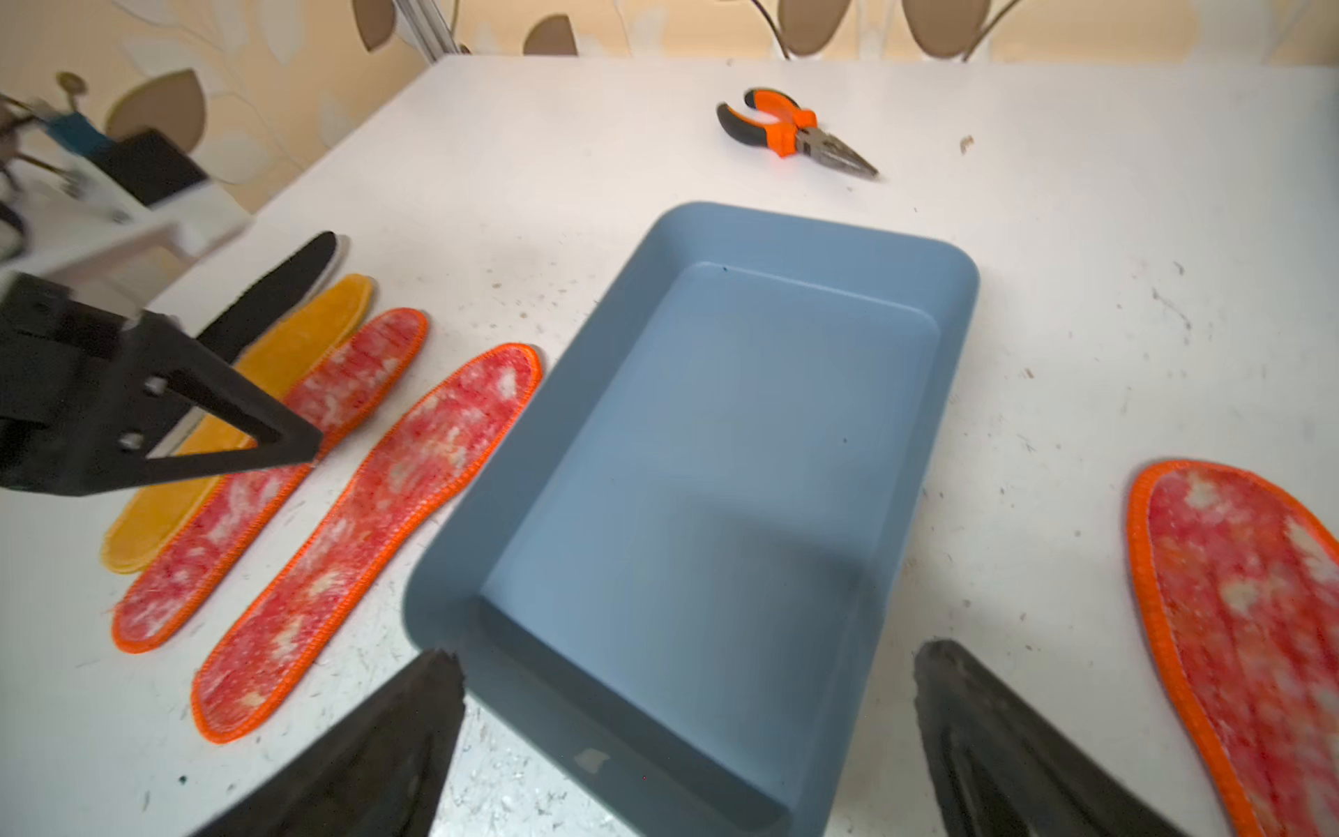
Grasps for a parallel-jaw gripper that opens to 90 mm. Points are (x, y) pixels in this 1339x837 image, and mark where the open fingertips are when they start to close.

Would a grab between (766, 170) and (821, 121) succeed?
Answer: Yes

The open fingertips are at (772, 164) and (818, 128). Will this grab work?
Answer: Yes

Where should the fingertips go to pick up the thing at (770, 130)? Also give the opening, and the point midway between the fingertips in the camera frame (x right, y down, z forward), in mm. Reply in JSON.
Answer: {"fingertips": [[736, 164], [822, 112]], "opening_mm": 88, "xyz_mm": [82, -208, 384]}

